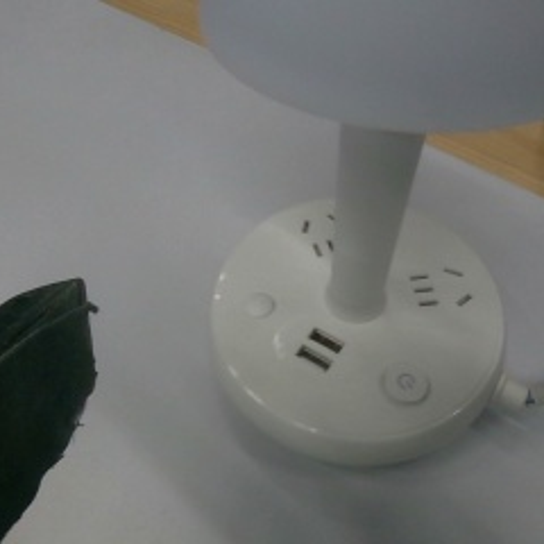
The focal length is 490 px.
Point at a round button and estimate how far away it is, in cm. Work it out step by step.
Pixel: (406, 381)
Edge pixels: (384, 383), (429, 383)
Span in pixels = 429 − 384 = 45 px
True span ≈ 1.6 cm
Distance = focal length × true span ÷ span in pixels = 490 × 1.6 ÷ 45 = 17.4 cm
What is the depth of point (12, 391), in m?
0.065
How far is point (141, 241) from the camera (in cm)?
25.7
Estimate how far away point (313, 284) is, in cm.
20.0
